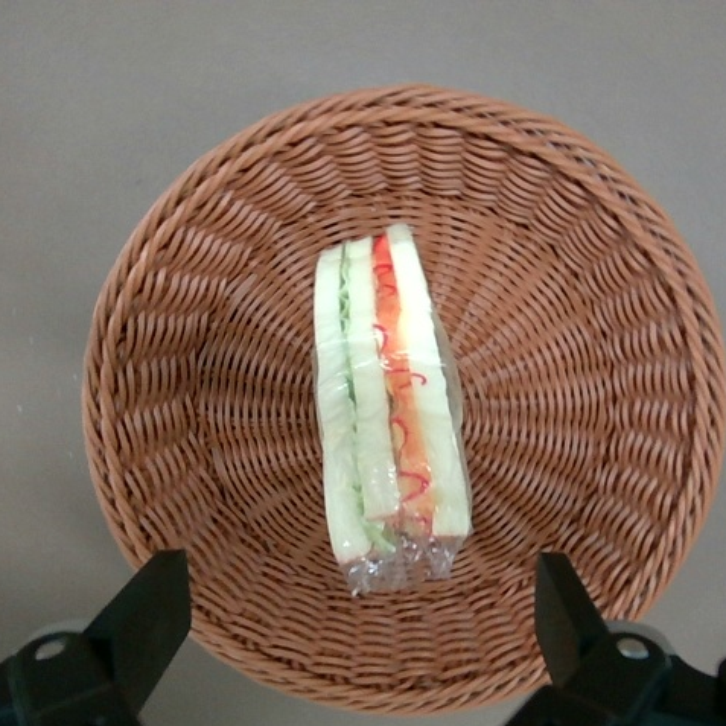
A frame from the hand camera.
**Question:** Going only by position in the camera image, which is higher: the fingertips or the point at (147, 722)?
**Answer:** The fingertips.

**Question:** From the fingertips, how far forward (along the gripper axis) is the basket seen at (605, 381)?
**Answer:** Approx. 150 millimeters.

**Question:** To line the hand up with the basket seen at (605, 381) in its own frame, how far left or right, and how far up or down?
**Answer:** Right 115 millimeters / up 24 millimeters.

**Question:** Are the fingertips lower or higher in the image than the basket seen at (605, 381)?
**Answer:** Lower.

